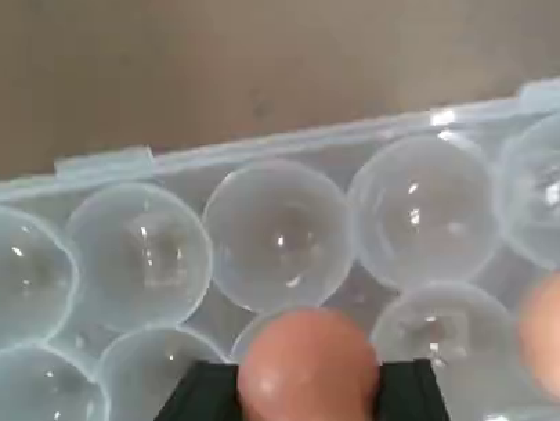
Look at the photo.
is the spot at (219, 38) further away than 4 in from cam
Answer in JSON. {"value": true}
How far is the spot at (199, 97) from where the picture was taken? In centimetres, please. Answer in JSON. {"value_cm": 20}
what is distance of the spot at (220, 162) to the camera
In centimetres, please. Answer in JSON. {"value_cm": 17}
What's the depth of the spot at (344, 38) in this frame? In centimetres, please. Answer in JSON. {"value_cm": 19}
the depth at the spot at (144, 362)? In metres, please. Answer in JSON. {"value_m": 0.19}
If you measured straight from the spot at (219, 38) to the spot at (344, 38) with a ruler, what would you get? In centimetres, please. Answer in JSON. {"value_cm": 5}
